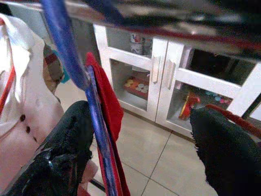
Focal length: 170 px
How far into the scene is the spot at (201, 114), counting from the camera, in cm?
9.0 centimetres
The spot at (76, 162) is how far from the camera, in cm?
6.6 centimetres
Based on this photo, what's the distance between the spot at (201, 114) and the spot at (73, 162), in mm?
68 millimetres
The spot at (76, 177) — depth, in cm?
6.6 centimetres
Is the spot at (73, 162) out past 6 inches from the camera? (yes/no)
no
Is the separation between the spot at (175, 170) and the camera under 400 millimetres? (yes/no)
no
